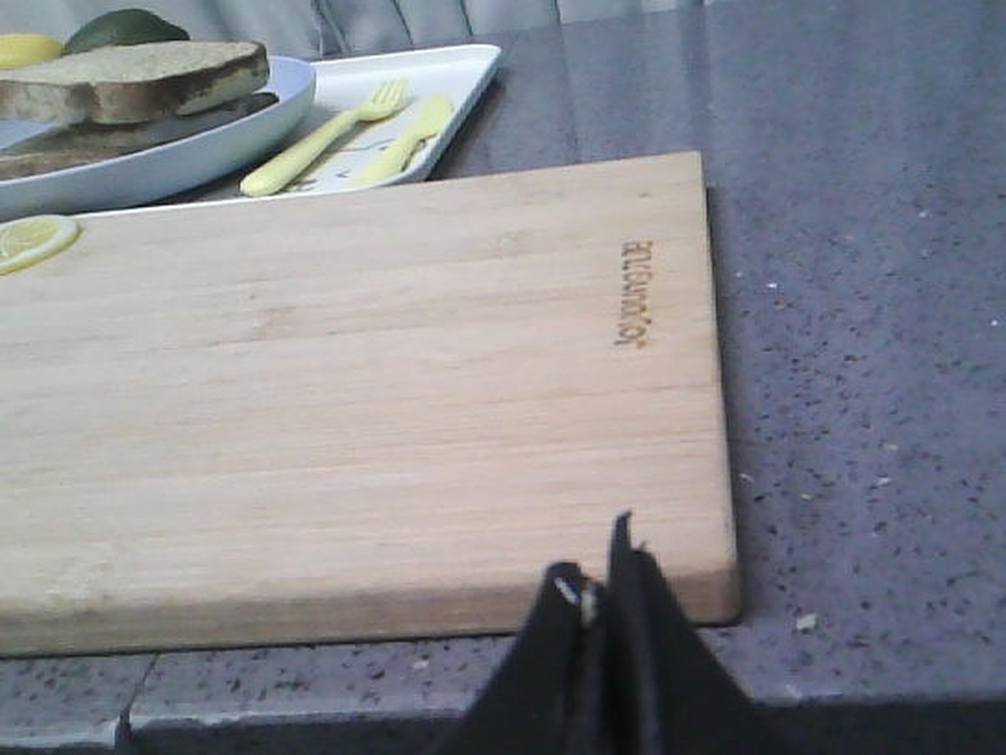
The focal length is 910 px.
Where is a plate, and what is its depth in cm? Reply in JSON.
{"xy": [145, 176], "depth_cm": 43.1}
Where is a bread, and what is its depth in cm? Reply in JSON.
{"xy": [121, 84], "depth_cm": 42.8}
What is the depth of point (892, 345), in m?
0.267
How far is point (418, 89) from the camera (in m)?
0.584
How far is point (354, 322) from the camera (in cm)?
29.1
